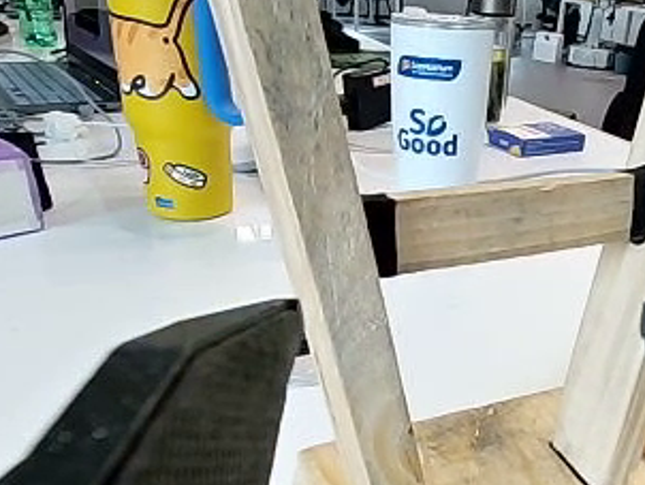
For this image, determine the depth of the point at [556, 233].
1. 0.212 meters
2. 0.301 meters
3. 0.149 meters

1

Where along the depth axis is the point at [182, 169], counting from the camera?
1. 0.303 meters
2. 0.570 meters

2

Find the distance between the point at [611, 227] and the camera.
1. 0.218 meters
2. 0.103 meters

1

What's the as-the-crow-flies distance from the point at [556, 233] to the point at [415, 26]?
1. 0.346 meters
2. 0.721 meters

1

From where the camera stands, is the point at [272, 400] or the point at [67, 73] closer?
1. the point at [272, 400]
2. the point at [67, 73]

1

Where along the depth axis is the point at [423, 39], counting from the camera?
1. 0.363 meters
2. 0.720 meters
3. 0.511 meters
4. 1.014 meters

3

